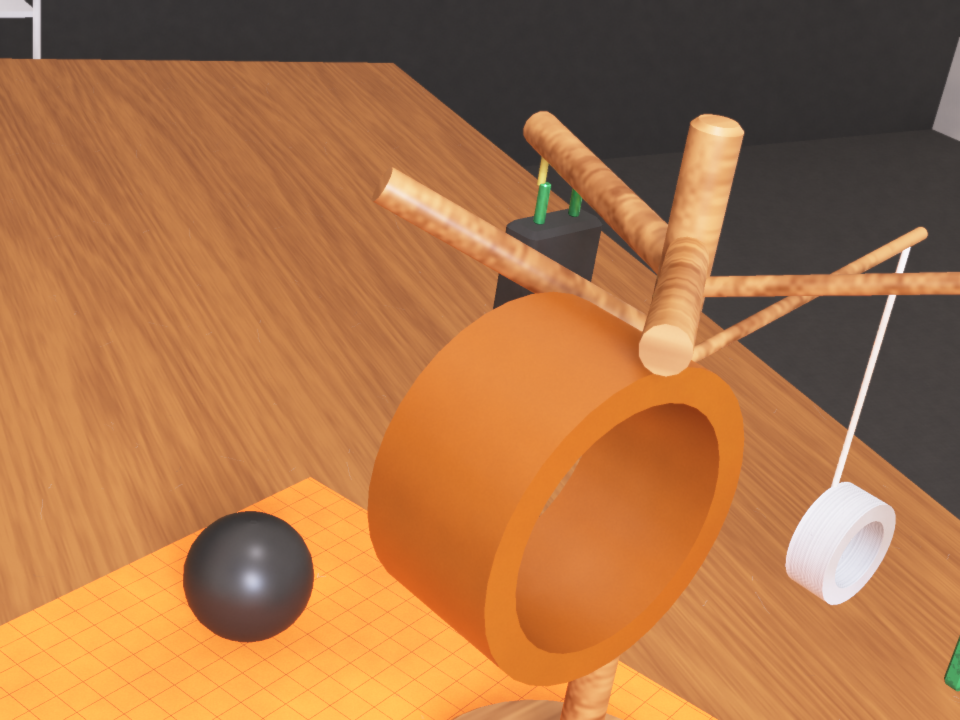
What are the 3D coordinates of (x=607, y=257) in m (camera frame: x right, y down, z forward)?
(0.097, -0.078, 1.086)

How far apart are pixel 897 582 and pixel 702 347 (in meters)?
0.33

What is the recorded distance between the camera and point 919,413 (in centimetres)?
251.3

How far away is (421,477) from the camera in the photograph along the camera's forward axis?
36.1 centimetres

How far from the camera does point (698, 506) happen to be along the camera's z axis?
40.6 cm

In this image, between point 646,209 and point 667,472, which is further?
point 646,209

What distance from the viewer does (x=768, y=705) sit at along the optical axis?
64.0 cm

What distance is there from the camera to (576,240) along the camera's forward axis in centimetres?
54.2

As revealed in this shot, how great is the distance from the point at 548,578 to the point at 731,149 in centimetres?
13.7

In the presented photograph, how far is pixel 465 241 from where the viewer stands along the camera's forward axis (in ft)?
1.40

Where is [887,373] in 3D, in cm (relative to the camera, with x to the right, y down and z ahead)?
(75.7, 2.5, 264.2)

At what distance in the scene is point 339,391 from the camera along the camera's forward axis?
2.757ft

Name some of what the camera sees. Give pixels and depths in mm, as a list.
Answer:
- ball [248,576]: 594 mm

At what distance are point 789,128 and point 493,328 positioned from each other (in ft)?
11.90

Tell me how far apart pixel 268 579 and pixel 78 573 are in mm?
111

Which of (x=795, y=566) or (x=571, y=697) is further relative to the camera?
(x=795, y=566)

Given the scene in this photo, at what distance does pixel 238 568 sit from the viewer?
59.5cm

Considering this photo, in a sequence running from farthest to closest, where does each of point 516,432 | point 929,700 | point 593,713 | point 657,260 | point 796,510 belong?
point 796,510
point 929,700
point 593,713
point 657,260
point 516,432
